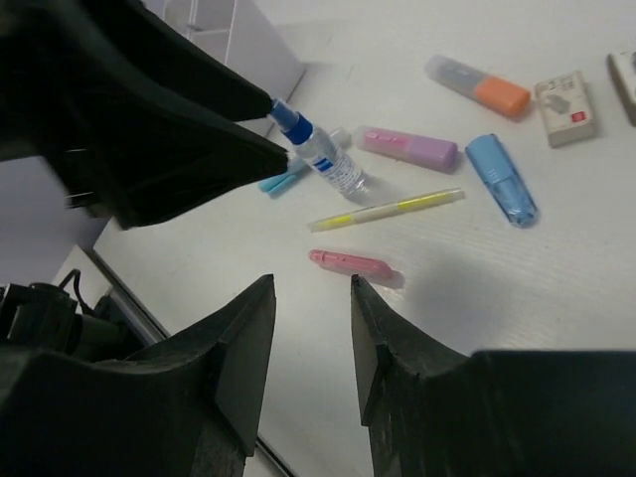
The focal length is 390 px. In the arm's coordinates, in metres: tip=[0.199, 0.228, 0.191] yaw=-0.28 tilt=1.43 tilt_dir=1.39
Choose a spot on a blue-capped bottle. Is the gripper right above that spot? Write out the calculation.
Blue-capped bottle: at (314, 146)
Going straight down, the gripper lands at: (459, 366)
Gap right in the picture ≈ -0.065 m
Gap up in the picture ≈ 0.169 m
Picture right, in the arm's axes = (cos(yaw), sin(yaw)) = (cos(-0.28), sin(-0.28)) = (0.961, -0.276)
Picture up, in the arm's axes = (-sin(yaw), cos(yaw)) = (0.276, 0.961)
Move = gap right * picture right + gap up * picture up = -0.065 * (0.961, -0.276) + 0.169 * (0.276, 0.961) = (-0.016, 0.180) m
Goal = tip + move = (0.199, 0.228) + (-0.016, 0.180) = (0.183, 0.408) m
Distance to move = sqrt((-0.016)^2 + 0.180^2) = 0.181 m
Lined up (within 0.02 m)? 0.181 >= 0.02, so no
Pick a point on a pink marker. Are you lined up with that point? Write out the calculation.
Pink marker: at (435, 154)
Going straight down, the gripper lands at: (459, 366)
Gap right in the picture ≈ 0.015 m (as if seen from straight overhead; perspective puts the point's pixel left of the landing spot)
Gap up in the picture ≈ 0.170 m
Picture right, in the arm's axes = (cos(yaw), sin(yaw)) = (cos(-0.28), sin(-0.28)) = (0.961, -0.276)
Picture up, in the arm's axes = (-sin(yaw), cos(yaw)) = (0.276, 0.961)
Move = gap right * picture right + gap up * picture up = 0.015 * (0.961, -0.276) + 0.170 * (0.276, 0.961) = (0.061, 0.159) m
Goal = tip + move = (0.199, 0.228) + (0.061, 0.159) = (0.260, 0.387) m
Distance to move = sqrt(0.061^2 + 0.159^2) = 0.170 m
Lined up (within 0.02 m)? 0.170 >= 0.02, so no
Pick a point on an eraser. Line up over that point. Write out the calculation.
Eraser: at (561, 96)
Going straight down, the gripper lands at: (459, 366)
Gap right in the picture ≈ 0.115 m
Gap up in the picture ≈ 0.180 m
Picture right, in the arm's axes = (cos(yaw), sin(yaw)) = (cos(-0.28), sin(-0.28)) = (0.961, -0.276)
Picture up, in the arm's axes = (-sin(yaw), cos(yaw)) = (0.276, 0.961)
Move = gap right * picture right + gap up * picture up = 0.115 * (0.961, -0.276) + 0.180 * (0.276, 0.961) = (0.160, 0.141) m
Goal = tip + move = (0.199, 0.228) + (0.160, 0.141) = (0.359, 0.369) m
Distance to move = sqrt(0.160^2 + 0.141^2) = 0.213 m
Lined up already (within 0.02 m)? 0.213 >= 0.02, so no
